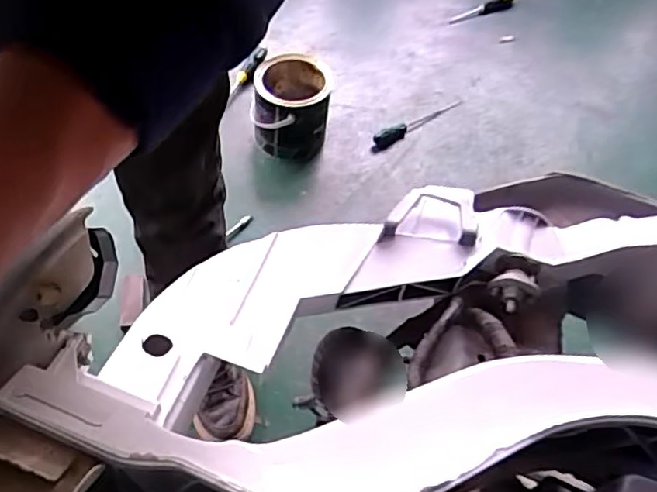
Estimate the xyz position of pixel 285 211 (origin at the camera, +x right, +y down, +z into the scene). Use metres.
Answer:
(-0.099, -0.071, 1.324)

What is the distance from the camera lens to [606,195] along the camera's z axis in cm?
57.7

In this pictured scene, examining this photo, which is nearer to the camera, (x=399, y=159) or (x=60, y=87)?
(x=60, y=87)

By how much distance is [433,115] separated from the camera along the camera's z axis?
1464 mm

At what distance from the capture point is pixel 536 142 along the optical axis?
1.417 metres

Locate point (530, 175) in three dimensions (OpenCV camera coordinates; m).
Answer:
(0.402, -0.141, 1.365)

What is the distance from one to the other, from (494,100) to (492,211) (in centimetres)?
102.8

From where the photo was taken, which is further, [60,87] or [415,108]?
[415,108]

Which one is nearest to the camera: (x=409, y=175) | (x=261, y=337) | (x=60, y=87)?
(x=60, y=87)

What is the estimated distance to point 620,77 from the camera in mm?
1654

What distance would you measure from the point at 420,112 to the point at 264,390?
76.1 centimetres

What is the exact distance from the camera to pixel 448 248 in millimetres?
516

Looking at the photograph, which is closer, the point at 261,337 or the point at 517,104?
the point at 261,337

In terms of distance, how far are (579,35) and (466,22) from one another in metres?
0.289

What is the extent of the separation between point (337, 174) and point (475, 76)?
0.436m

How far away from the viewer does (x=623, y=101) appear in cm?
163.5

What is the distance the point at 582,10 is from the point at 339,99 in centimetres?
70.0

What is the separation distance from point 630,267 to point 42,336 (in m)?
0.425

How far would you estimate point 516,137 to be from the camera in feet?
4.641

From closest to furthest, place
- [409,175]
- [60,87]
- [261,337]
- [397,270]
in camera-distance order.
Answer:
[60,87], [261,337], [397,270], [409,175]

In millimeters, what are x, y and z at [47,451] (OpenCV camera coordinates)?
(-122, 89, 246)

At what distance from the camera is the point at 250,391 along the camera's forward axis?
39.78 inches

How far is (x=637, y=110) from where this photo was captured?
1.610 m
